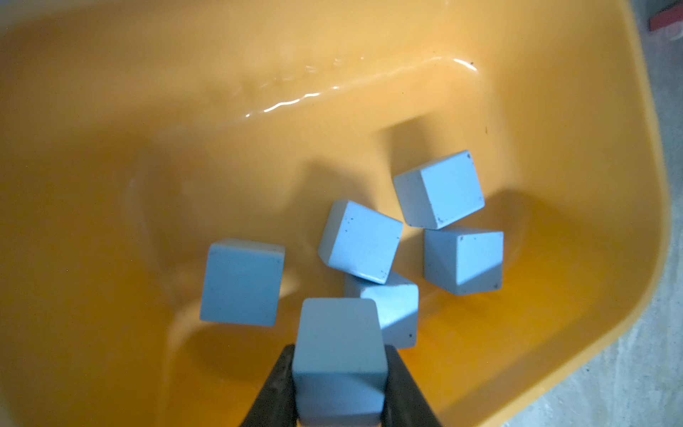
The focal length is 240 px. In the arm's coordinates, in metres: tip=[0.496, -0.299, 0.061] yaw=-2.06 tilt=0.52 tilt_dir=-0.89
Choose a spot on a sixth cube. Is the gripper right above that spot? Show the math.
Sixth cube: pixel (336, 325)
Going straight down, the gripper lands at: (337, 353)
Offset right in the image ≈ -0.004 m
Offset up in the image ≈ 0.017 m
Image right, in the arm's axes = (cos(yaw), sin(yaw)) = (cos(-2.06), sin(-2.06)) = (-0.470, -0.883)
Image up, in the arm's axes = (-sin(yaw), cos(yaw)) = (0.883, -0.470)
Move = offset right × image right + offset up × image up = -0.004 × (-0.470, -0.883) + 0.017 × (0.883, -0.470) = (0.017, -0.004) m
Target = tip + move = (0.496, -0.299) + (0.017, -0.004) = (0.513, -0.303) m
Length of the move = √(0.017² + (-0.004)²) = 0.017 m
Lined up (within 0.02 m)? 0.017 < 0.02, so yes
